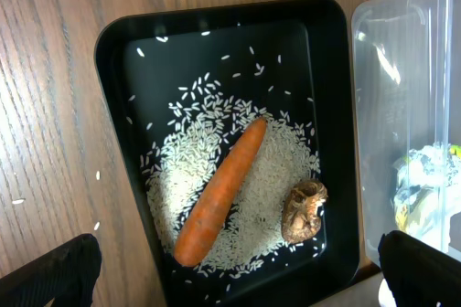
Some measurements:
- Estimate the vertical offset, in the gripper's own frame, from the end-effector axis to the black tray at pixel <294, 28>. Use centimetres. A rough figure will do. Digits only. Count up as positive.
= 5
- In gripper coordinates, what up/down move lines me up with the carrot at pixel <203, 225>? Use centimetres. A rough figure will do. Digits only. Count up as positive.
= -9
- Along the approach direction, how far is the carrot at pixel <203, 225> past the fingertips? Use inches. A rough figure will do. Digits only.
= 4
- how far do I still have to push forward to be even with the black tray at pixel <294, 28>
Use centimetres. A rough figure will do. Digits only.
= 20
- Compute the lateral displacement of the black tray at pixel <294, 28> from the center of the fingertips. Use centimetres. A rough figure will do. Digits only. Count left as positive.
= -5
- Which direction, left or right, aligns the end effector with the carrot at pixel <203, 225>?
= left
